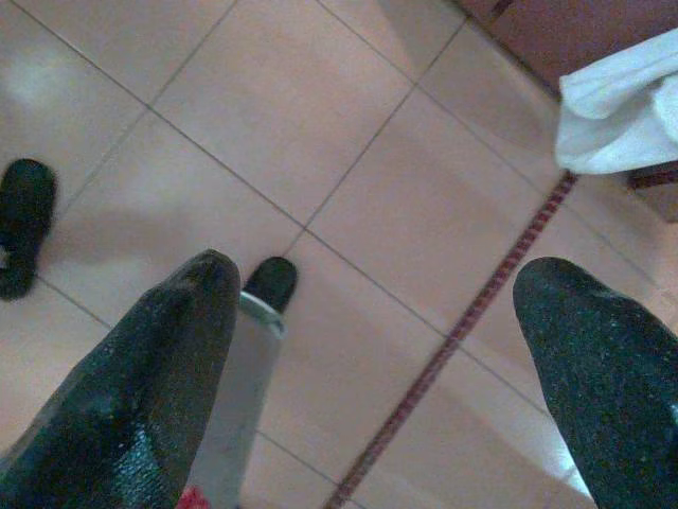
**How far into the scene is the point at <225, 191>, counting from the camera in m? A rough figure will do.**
0.65 meters.

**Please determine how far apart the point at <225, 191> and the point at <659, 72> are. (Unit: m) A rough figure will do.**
0.54 meters.

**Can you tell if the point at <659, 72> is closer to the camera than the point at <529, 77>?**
Yes.

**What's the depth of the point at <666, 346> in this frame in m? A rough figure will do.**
0.06 meters.

